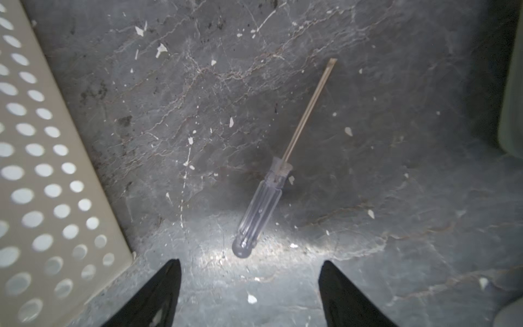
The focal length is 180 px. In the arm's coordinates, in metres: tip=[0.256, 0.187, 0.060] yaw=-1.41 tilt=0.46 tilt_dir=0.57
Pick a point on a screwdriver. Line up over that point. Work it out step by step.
Screwdriver: pixel (260, 209)
Going straight down, the gripper lands at: (269, 229)
Gap right in the image: about -0.007 m
Gap up in the image: about 0.014 m
Image right, in the arm's axes = (cos(yaw), sin(yaw)) = (cos(-1.41), sin(-1.41)) = (0.160, -0.987)
Image up, in the arm's axes = (-sin(yaw), cos(yaw)) = (0.987, 0.160)
Move = gap right * image right + gap up * image up = -0.007 * (0.160, -0.987) + 0.014 * (0.987, 0.160) = (0.013, 0.009) m
Goal = tip + move = (0.256, 0.187) + (0.013, 0.009) = (0.269, 0.196) m
Distance to move = sqrt(0.013^2 + 0.009^2) = 0.016 m
Lined up before the move (within 0.02 m)? 0.016 < 0.02, so yes
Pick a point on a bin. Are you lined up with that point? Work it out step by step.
Bin: pixel (42, 169)
Going straight down, the gripper lands at: (269, 229)
Gap right in the image: about -0.154 m
Gap up in the image: about 0.043 m
Image right, in the arm's axes = (cos(yaw), sin(yaw)) = (cos(-1.41), sin(-1.41)) = (0.160, -0.987)
Image up, in the arm's axes = (-sin(yaw), cos(yaw)) = (0.987, 0.160)
Move = gap right * image right + gap up * image up = -0.154 * (0.160, -0.987) + 0.043 * (0.987, 0.160) = (0.018, 0.159) m
Goal = tip + move = (0.256, 0.187) + (0.018, 0.159) = (0.274, 0.346) m
Distance to move = sqrt(0.018^2 + 0.159^2) = 0.160 m
Lined up (within 0.02 m)? 0.160 >= 0.02, so no
